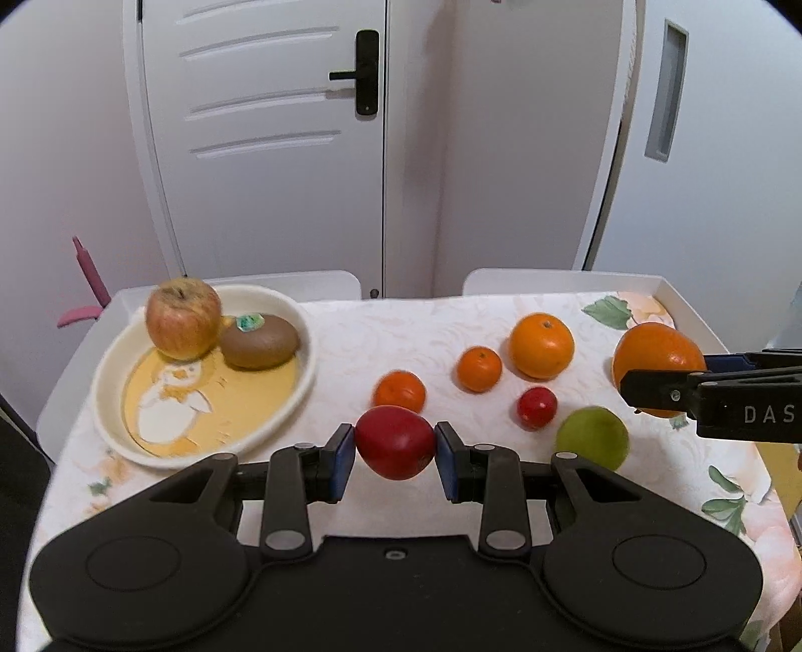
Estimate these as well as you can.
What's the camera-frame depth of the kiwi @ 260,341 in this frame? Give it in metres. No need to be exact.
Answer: Maybe 0.28 metres.
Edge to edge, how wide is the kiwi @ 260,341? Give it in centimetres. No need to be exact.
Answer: Just about 5 centimetres.
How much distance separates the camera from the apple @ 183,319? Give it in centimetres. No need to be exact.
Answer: That's 26 centimetres.
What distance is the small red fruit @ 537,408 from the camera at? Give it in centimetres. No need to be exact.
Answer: It's roughly 26 centimetres from the lens.
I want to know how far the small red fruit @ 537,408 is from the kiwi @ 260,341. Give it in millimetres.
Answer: I get 214 millimetres.
